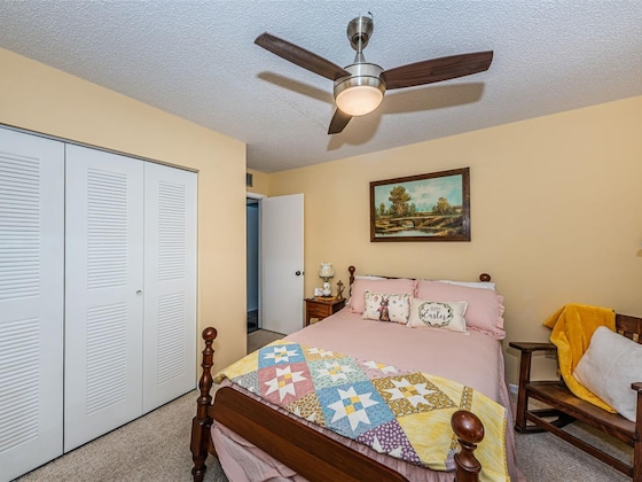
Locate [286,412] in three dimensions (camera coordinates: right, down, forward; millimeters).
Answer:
(-165, 803, 1276)

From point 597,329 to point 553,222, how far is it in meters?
0.90

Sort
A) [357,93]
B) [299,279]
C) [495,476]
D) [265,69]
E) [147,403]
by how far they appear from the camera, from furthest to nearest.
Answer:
[299,279] → [147,403] → [265,69] → [357,93] → [495,476]

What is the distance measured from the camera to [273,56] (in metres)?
1.60

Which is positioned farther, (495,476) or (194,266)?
(194,266)

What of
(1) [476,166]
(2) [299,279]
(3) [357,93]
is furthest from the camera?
(2) [299,279]

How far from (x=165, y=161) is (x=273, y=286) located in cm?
231

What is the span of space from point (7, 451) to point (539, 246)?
3992mm

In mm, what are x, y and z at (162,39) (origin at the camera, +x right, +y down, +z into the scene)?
(-856, -1083, 1456)

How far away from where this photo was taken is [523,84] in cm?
190

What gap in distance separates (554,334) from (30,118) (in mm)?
3883

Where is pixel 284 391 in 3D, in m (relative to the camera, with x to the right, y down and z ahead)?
(-0.18, 0.74, 1.33)

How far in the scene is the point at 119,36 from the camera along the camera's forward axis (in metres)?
1.44

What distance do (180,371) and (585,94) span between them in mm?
3916

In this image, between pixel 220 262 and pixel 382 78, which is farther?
pixel 220 262

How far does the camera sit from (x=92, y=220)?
1.87 m

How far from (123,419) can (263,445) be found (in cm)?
150

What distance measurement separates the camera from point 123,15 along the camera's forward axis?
1301mm

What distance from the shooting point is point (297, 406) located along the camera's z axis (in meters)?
1.25

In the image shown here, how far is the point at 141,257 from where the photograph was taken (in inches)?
84.7

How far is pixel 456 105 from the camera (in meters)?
2.19

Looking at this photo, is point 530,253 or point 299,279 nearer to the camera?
point 530,253

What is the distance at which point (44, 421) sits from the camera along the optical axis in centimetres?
167
